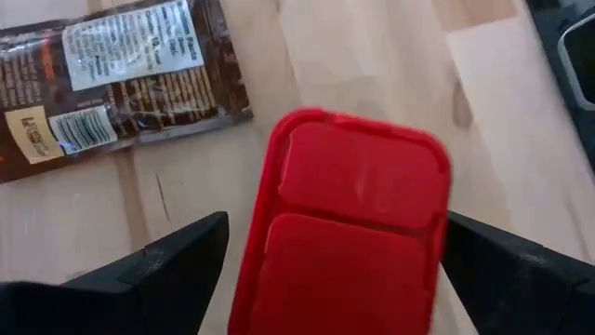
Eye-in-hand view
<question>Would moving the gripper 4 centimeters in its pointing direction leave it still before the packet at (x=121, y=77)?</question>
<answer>yes</answer>
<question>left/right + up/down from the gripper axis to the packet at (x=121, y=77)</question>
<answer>left by 3.8 inches, up by 1.9 inches</answer>
